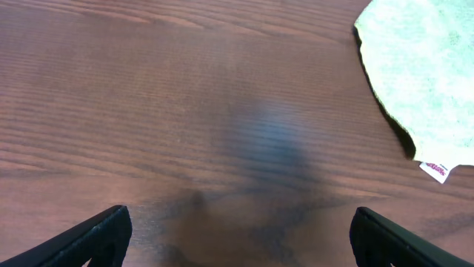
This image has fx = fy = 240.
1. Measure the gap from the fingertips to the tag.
That's about 211 millimeters.
